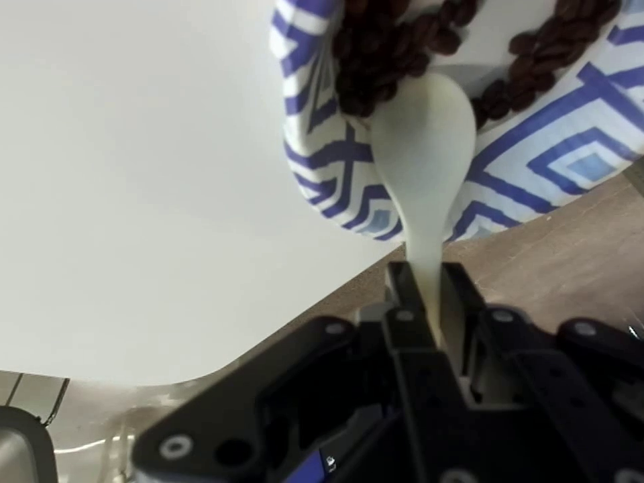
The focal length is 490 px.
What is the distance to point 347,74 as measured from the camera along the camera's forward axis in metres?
0.172

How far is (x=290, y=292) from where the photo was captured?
276 mm

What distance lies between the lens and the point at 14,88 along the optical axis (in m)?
0.151

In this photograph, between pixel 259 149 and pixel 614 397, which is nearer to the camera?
pixel 614 397

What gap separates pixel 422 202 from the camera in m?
0.172

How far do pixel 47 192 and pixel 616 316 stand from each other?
317.3cm

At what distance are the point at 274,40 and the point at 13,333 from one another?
21.3 centimetres

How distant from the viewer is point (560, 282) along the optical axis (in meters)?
2.268

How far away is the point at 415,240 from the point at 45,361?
229mm

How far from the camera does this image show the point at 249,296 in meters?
0.271

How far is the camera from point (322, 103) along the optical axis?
159 mm

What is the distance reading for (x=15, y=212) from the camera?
190 millimetres

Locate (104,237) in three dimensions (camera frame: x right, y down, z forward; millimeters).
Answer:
(-92, -2, 212)

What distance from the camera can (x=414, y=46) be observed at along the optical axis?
16.8cm

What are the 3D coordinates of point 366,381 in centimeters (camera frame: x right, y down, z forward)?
(1.1, 3.5, 12.2)

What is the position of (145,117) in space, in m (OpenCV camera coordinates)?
(-0.060, -0.042, 0.169)

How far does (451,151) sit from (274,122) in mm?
65

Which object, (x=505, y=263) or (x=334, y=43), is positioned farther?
(x=505, y=263)

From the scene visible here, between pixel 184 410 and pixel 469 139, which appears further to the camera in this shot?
pixel 469 139

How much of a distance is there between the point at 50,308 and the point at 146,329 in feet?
0.166

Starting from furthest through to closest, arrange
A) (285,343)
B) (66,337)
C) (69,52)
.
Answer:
(66,337) → (69,52) → (285,343)

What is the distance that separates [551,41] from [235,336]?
0.227 meters

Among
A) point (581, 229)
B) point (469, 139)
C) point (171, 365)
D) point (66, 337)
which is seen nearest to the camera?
point (469, 139)
